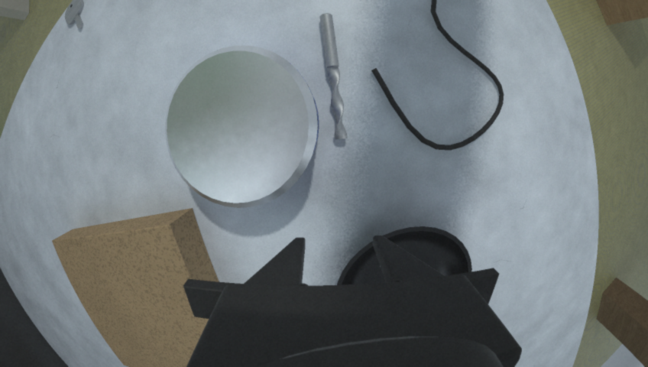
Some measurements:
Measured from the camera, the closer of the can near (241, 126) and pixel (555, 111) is the can near (241, 126).
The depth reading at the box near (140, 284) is 15 cm.
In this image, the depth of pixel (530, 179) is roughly 16 cm.
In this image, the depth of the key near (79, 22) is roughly 12 cm.
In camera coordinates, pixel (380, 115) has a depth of 15 cm.
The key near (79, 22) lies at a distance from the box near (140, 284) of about 23 cm.
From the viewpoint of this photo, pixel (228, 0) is 13 cm away.
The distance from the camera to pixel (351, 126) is 15 cm.
